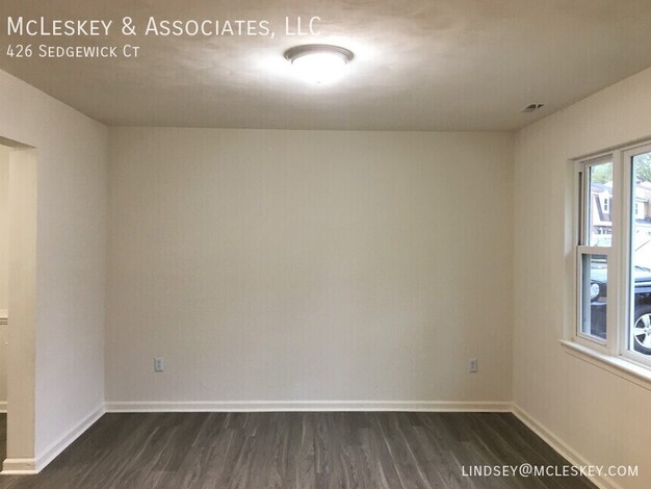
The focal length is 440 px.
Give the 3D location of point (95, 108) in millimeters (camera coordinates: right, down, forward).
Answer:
(-1746, -1029, 3348)

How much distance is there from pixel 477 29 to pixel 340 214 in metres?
2.21

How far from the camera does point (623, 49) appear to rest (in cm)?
221

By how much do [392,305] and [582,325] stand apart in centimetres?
150

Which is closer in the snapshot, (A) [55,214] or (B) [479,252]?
(A) [55,214]

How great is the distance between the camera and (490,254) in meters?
4.08

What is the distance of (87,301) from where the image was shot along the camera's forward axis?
3635 millimetres

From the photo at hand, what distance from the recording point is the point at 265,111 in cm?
344

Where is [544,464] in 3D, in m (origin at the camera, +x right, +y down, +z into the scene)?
(1.50, 1.51, 3.08)

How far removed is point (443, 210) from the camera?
4.06 m

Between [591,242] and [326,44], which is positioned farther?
[591,242]

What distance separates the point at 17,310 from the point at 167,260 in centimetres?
126

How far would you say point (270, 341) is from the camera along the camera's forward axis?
158 inches

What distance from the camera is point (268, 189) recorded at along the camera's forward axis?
4008 millimetres

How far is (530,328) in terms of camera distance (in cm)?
376

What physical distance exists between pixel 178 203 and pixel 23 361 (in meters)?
1.69

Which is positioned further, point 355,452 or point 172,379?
point 172,379

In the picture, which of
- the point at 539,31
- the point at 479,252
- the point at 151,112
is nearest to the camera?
the point at 539,31

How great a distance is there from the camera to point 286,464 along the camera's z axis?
306 cm

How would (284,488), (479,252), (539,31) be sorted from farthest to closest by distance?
(479,252) → (284,488) → (539,31)

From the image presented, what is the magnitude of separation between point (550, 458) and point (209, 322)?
9.42 ft

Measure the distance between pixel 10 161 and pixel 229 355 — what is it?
2239mm

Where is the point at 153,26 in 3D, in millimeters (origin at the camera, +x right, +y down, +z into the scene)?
(-781, -988, 2003)
